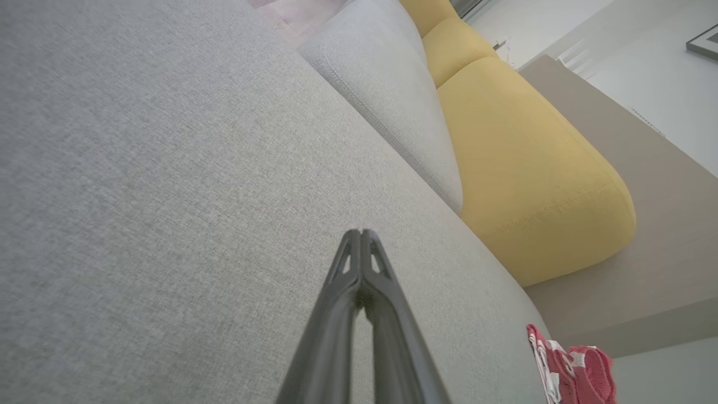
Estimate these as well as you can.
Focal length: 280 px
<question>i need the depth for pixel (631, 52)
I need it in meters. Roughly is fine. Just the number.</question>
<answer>1.42</answer>
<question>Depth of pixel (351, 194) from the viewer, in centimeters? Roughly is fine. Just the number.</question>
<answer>27</answer>
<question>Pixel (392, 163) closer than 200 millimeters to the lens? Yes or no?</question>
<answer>no</answer>
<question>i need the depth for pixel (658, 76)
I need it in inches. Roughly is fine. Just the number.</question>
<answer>49</answer>
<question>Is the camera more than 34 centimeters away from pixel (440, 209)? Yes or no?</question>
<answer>yes</answer>
